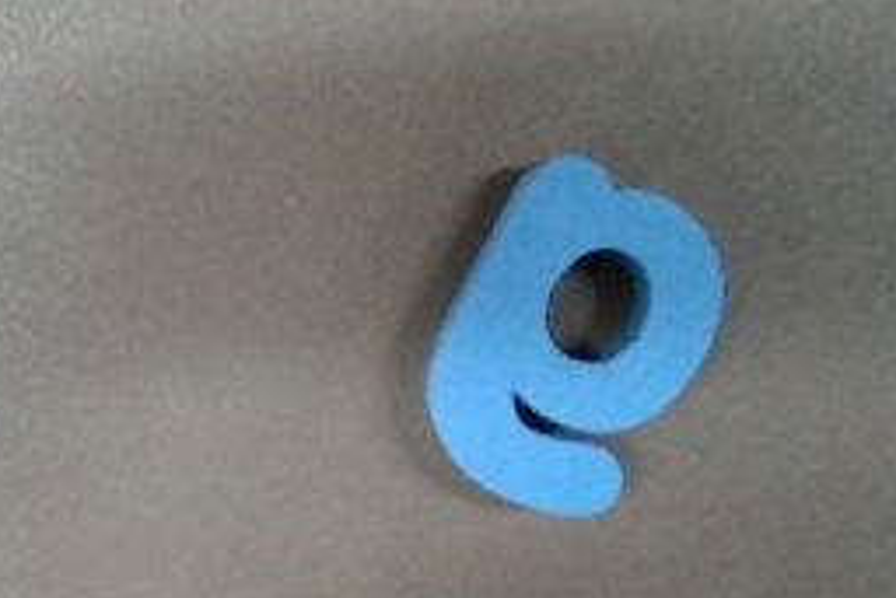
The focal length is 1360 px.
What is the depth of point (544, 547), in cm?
14.7
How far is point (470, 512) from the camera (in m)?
0.146
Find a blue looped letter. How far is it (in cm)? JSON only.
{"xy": [516, 403], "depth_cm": 14.0}
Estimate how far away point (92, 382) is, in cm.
14.5
